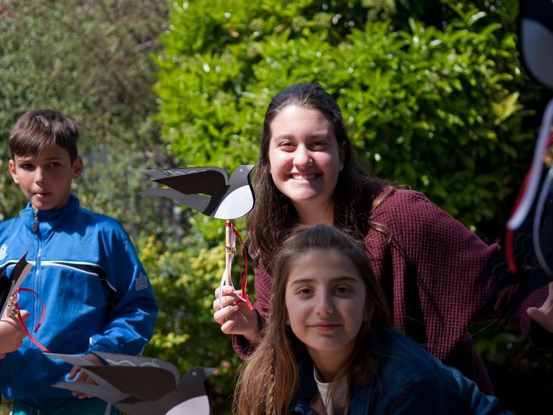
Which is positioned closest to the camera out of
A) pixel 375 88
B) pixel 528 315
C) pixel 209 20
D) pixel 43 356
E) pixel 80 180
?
pixel 528 315

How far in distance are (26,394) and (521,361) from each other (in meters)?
3.17

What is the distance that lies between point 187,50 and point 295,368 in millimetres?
3220

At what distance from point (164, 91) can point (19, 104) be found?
1352mm

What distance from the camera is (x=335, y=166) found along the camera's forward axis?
7.88ft

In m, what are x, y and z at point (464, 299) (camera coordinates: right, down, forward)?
(0.54, 0.26, 2.31)

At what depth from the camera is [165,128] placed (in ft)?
16.1

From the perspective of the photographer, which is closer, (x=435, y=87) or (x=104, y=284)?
(x=104, y=284)

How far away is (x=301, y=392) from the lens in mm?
2165

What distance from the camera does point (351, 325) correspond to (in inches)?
81.5

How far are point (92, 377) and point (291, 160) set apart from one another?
858 mm

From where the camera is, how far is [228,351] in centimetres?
492

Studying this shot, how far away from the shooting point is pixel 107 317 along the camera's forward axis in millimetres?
2956

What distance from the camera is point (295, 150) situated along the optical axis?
2411 mm

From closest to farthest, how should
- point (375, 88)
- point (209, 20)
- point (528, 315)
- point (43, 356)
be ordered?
point (528, 315) < point (43, 356) < point (375, 88) < point (209, 20)

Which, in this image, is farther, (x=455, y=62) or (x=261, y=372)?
(x=455, y=62)

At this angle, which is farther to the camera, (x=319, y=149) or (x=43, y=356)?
(x=43, y=356)

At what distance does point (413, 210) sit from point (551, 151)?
2.70 ft

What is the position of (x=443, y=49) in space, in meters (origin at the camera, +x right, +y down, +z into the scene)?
(0.90, -0.85, 4.33)

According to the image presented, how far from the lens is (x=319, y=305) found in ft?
6.71

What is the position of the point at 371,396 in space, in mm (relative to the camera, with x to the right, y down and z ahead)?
(240, 476, 2037)

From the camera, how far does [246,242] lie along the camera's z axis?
2779 mm

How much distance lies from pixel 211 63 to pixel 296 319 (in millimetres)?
2894
